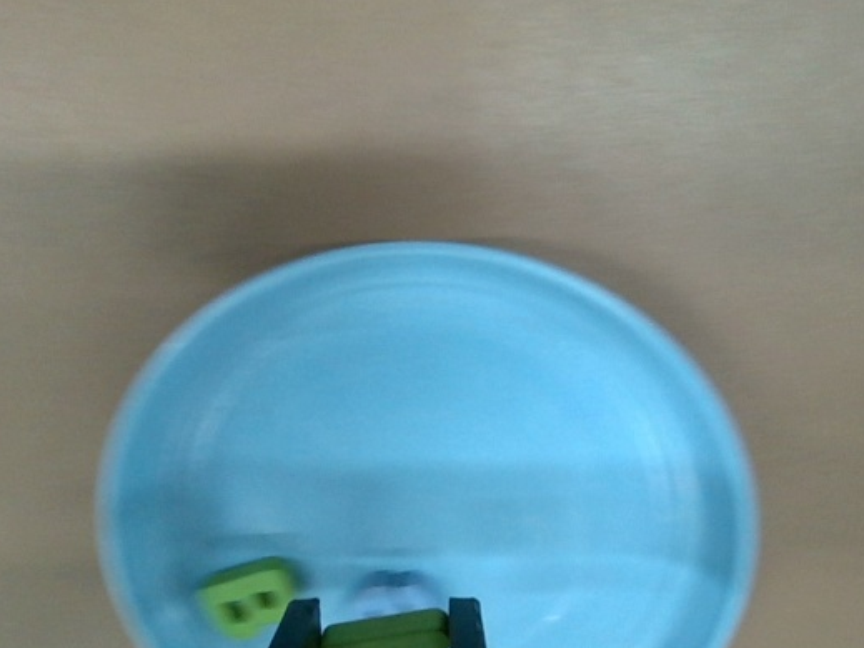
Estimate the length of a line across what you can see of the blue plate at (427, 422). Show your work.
Real size ≈ 18.9 cm
Edge pixels: (103, 463), (752, 480)
Size in the image = √((752 − 103)² + (480 − 463)²) = 649 px
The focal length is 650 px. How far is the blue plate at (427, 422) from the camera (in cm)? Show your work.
Depth = focal length × real size ÷ size in the image = 650 × 18.9 ÷ 649 = 18.9 cm
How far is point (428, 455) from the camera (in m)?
0.207
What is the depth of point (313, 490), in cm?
21.4
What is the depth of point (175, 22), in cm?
17.2
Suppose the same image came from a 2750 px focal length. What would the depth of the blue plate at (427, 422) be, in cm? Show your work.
Depth = focal length × real size ÷ size in the image = 2750 × 18.9 ÷ 649 = 80.1 cm
